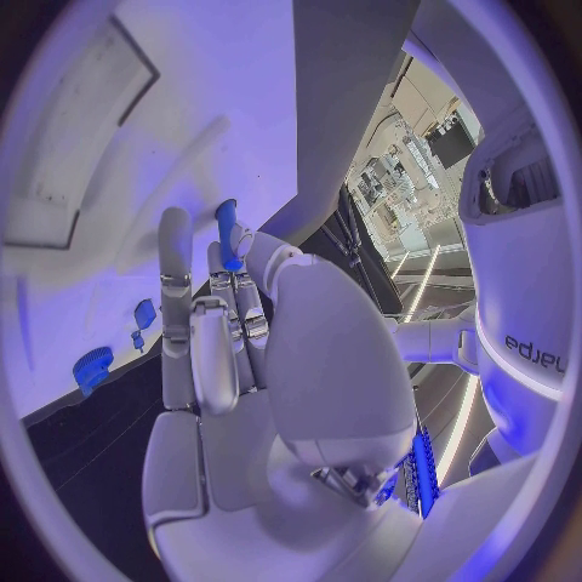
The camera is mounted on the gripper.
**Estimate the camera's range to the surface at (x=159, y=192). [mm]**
68

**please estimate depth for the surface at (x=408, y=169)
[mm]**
1846

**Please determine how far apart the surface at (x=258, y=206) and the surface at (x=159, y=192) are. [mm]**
120

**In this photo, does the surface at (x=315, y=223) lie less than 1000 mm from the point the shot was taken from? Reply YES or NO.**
YES

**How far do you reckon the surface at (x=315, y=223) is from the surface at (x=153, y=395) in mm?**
983

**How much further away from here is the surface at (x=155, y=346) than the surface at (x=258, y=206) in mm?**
109

